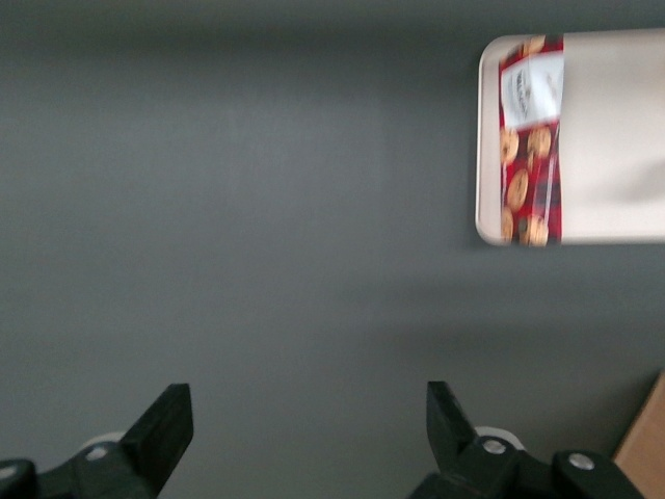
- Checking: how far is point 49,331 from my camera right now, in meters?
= 0.623
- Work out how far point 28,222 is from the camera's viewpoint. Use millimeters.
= 599
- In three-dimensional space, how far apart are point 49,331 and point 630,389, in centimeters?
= 88.2
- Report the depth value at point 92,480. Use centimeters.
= 9.1
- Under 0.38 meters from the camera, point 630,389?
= nope
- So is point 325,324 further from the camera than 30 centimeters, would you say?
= yep
